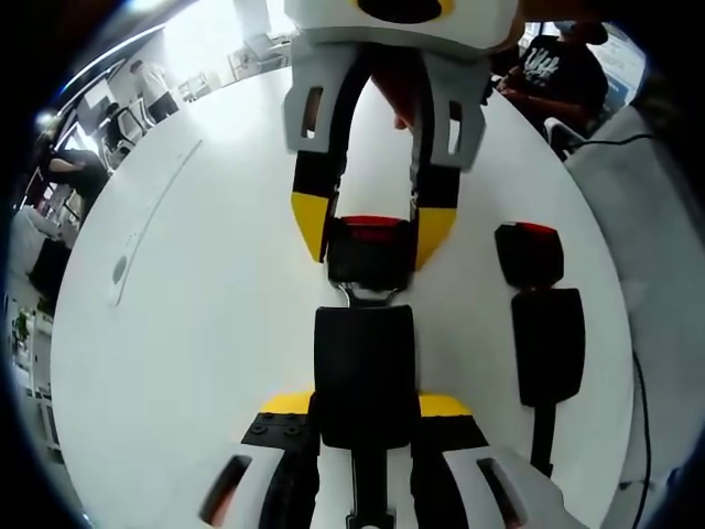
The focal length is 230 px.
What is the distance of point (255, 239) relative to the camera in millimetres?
167

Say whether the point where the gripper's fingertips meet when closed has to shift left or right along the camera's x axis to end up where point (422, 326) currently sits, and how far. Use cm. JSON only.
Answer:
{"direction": "right", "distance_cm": 3.3}

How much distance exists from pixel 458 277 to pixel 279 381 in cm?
13.4

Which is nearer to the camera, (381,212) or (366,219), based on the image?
(366,219)

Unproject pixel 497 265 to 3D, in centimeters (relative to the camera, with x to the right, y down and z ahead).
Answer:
(9.8, -1.1, 15.0)

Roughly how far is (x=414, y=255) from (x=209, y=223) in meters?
0.183

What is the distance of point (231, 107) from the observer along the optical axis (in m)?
0.311

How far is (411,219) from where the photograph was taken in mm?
134

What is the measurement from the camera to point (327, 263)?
14.2 centimetres

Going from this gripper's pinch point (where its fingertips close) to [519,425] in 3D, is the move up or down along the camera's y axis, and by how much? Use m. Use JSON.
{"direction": "down", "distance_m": 0.037}

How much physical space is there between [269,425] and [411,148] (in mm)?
245

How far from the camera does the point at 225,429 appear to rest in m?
0.112

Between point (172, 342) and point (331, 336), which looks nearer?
point (331, 336)

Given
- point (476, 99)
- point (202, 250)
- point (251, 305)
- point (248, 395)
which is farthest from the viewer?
point (202, 250)

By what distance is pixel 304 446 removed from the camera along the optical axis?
59 mm

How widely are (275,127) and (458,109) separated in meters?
0.252

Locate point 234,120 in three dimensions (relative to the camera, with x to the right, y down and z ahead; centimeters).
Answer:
(-21.2, -26.1, 27.3)

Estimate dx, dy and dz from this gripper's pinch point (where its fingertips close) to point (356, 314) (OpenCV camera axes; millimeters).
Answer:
(-7, -42, -9)

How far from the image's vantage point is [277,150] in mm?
215

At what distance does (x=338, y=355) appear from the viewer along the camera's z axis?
10.1 centimetres

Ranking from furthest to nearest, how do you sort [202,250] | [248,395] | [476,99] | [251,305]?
1. [202,250]
2. [251,305]
3. [248,395]
4. [476,99]

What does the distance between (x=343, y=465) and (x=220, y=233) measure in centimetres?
19.9

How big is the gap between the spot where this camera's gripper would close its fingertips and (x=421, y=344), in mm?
41

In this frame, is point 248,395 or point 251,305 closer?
point 248,395

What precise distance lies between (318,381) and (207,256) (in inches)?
5.73

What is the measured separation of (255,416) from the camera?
4.59 inches

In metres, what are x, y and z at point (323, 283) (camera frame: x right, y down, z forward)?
(-0.026, 0.003, 0.150)
